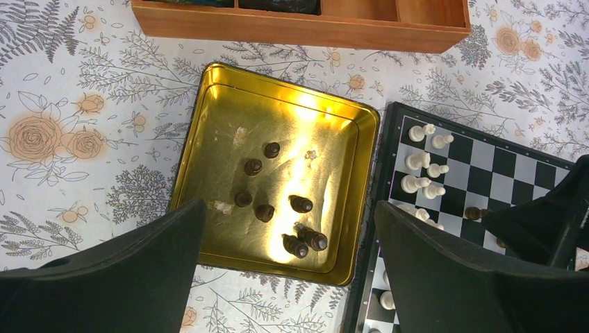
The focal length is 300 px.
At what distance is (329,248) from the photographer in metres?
0.310

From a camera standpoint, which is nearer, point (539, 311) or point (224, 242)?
point (539, 311)

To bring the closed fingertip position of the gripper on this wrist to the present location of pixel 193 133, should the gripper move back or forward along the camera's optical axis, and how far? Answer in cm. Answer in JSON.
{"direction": "forward", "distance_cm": 12.5}

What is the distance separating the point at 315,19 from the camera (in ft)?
0.938

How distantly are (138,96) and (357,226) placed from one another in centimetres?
24.5

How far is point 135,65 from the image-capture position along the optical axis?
0.291m

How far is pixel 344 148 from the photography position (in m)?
0.327

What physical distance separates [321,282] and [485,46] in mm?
372

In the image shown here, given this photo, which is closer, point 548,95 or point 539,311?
point 539,311

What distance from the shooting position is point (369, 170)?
287 millimetres

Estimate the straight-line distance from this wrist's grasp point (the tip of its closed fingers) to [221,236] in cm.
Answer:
16.3

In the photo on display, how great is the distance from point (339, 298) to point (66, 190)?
0.284m

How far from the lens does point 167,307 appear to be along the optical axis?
104 millimetres

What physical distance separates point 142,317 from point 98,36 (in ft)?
0.991

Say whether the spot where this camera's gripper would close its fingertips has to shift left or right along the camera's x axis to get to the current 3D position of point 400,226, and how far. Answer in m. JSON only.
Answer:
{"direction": "right", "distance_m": 0.042}

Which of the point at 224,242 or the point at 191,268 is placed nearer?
the point at 191,268

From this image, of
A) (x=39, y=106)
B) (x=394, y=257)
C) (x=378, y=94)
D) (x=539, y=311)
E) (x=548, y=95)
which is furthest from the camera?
(x=548, y=95)

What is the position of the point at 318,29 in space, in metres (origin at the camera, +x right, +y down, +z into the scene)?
(0.023, -0.143, 0.302)

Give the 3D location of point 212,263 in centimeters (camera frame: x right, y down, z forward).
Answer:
(-6.9, 7.8, 24.8)

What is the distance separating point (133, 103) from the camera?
287 mm

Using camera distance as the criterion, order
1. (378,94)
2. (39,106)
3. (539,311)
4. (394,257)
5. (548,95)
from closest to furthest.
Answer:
(539,311)
(394,257)
(39,106)
(378,94)
(548,95)

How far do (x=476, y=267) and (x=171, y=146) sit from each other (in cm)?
28.0

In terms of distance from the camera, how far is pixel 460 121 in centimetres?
37.0

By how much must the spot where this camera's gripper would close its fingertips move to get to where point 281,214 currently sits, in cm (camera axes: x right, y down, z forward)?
(-1.2, 2.6, 15.5)

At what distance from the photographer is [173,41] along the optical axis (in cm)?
30.2

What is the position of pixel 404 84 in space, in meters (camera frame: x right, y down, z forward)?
(0.131, -0.103, 0.357)

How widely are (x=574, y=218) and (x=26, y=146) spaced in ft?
1.458
